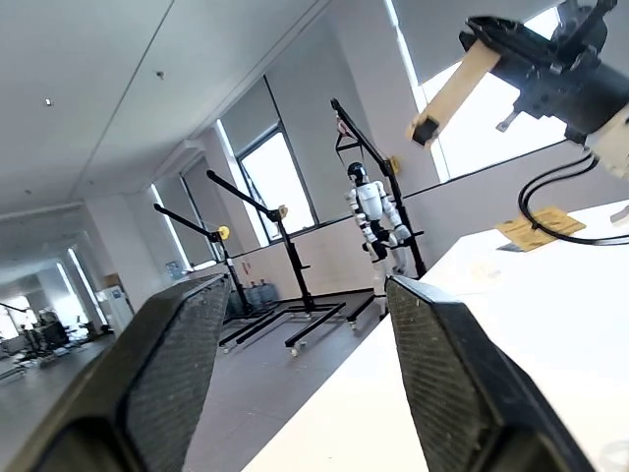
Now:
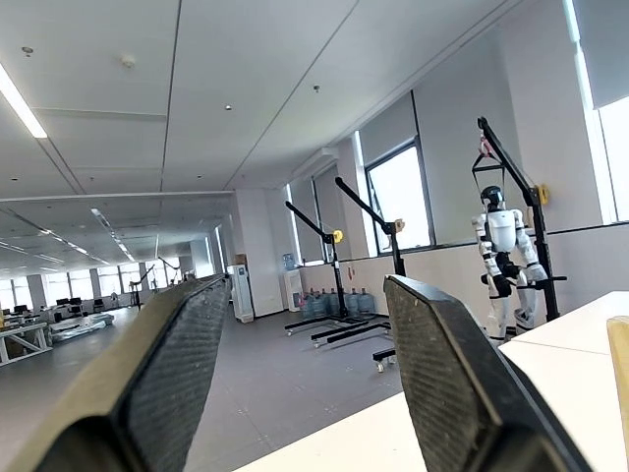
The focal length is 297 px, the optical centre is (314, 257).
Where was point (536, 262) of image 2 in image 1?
[400, 223]
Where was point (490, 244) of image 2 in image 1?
[364, 215]
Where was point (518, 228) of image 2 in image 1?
[382, 197]
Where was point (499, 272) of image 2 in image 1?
[375, 238]
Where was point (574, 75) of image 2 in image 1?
[399, 56]
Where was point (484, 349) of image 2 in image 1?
on the gripper
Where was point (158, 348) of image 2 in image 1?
on the gripper
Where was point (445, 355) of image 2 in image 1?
on the gripper
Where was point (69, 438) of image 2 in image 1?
on the gripper
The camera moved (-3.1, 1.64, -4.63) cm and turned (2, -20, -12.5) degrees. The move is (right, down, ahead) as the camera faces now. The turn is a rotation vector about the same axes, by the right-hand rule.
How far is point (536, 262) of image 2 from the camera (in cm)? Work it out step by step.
In image 1: (400, 223)
Lens distortion: small
With the camera's turn undone = (400, 223) rotated by (-2, 20, 12.5) degrees = (535, 264)
Disparity in y = 264 − 262 = 2 px, too small to triangulate
Depth by eye ≈ 187.5 cm
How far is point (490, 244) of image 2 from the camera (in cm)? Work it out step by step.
In image 1: (364, 215)
Lens distortion: small
With the camera's turn undone = (364, 215) rotated by (-2, 20, 12.5) degrees = (489, 246)
Disparity in y = 246 − 244 = 2 px, too small to triangulate
Depth by eye ≈ 189.3 cm
